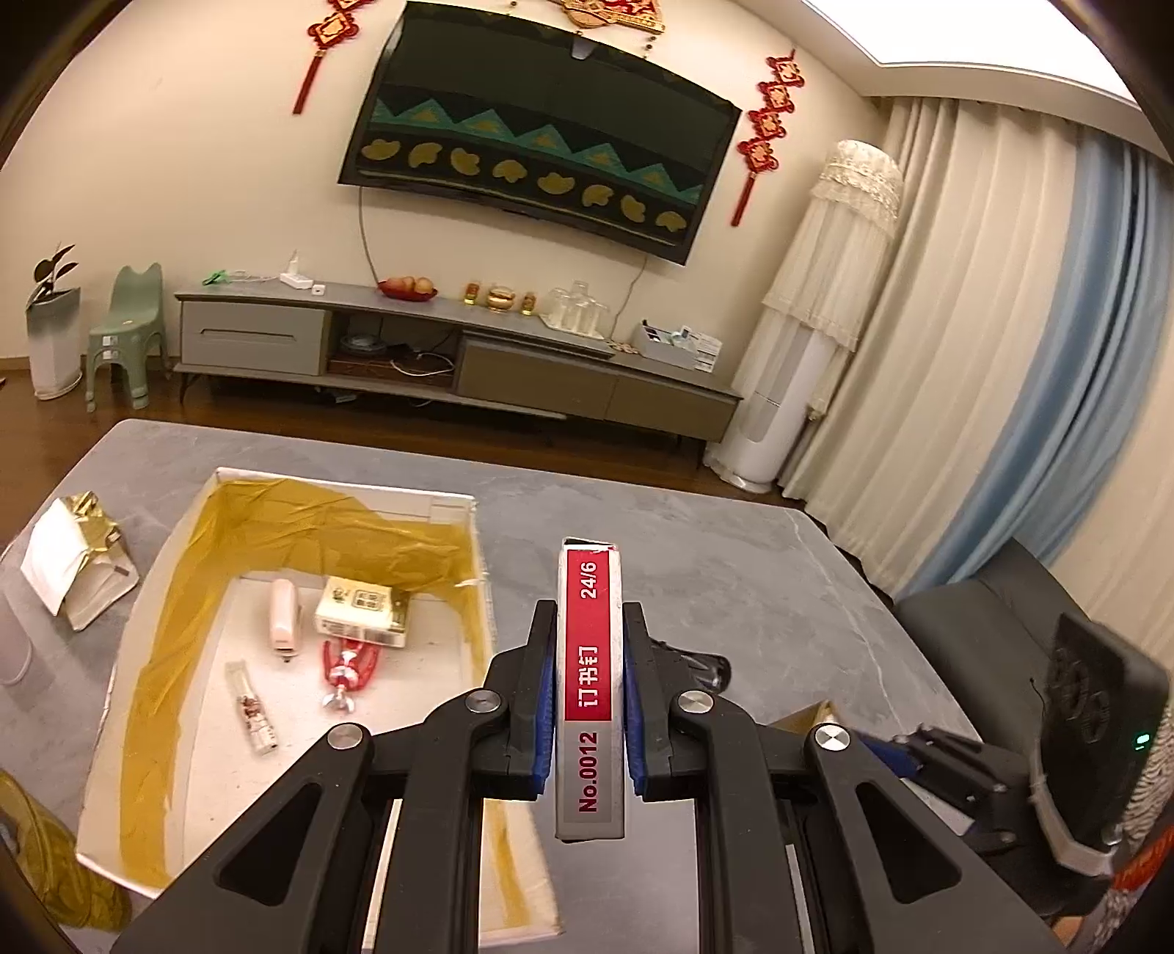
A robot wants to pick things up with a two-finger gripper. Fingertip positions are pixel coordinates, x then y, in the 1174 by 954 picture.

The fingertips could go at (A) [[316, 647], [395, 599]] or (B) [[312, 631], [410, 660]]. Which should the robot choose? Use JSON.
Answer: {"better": "B", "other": "blocked"}

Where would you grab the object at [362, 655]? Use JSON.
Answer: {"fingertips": [[309, 641], [413, 658]]}

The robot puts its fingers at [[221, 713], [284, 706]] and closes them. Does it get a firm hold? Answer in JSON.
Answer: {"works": true}

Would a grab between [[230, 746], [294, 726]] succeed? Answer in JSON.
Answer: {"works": true}

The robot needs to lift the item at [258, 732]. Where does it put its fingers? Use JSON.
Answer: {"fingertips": [[233, 730], [280, 714]]}

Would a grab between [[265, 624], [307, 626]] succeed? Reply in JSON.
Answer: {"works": true}

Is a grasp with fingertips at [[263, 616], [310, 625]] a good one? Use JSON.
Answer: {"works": true}

